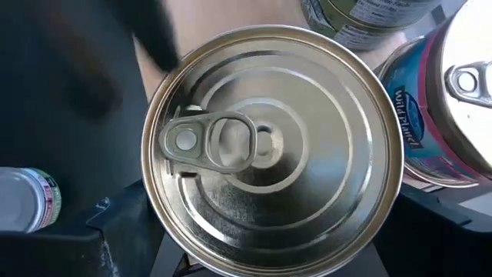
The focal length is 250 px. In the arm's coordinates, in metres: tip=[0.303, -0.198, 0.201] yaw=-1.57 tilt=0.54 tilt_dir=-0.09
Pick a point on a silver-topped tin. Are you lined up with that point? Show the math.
Silver-topped tin: pixel (265, 146)
Where the gripper would land: (269, 181)
Error right in the image ≈ -0.005 m
Error up in the image ≈ 0.012 m
Image right, in the arm's axes = (cos(yaw), sin(yaw)) = (cos(-1.57), sin(-1.57)) = (0.001, -1.000)
Image up, in the arm's axes = (-sin(yaw), cos(yaw)) = (1.000, 0.001)
Move = error right × image right + error up × image up = -0.005 × (0.001, -1.000) + 0.012 × (1.000, 0.001) = (0.012, 0.005) m
Target = tip + move = (0.303, -0.198) + (0.012, 0.005) = (0.315, -0.193) m
Length of the move = √(0.012² + 0.005²) = 0.013 m
Lined up (within 0.02 m)? 0.013 < 0.02, so yes
